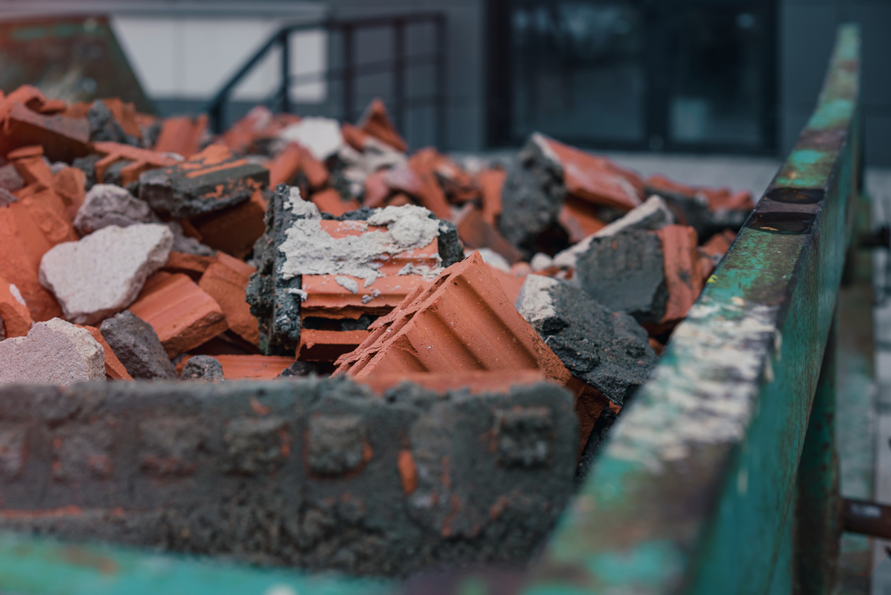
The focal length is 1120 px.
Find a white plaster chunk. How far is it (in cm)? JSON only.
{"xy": [353, 248], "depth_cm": 100.2}
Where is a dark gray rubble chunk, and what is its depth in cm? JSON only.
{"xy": [589, 337], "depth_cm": 96.3}
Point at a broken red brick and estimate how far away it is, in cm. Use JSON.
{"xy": [454, 331], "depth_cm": 87.5}
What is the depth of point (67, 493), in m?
0.67
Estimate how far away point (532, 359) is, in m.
0.89
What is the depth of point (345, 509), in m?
0.66
